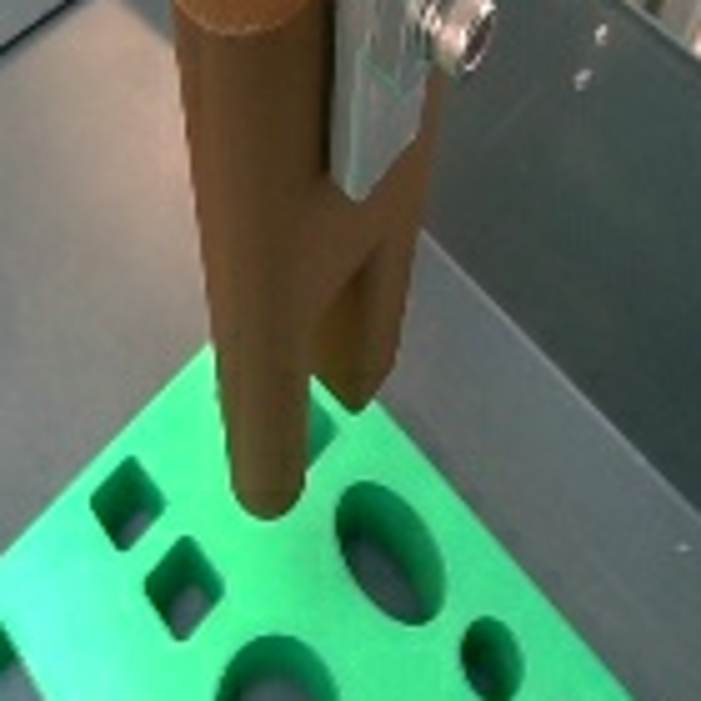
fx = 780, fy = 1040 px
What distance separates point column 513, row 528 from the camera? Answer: 42.3 cm, roughly.
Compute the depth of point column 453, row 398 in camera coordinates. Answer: I'd estimate 44.9 cm.
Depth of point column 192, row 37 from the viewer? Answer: About 11.1 cm.
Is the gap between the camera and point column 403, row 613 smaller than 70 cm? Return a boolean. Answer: true
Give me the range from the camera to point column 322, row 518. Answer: Maybe 35.9 cm.
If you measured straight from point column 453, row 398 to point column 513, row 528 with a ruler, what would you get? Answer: Around 6.1 cm.
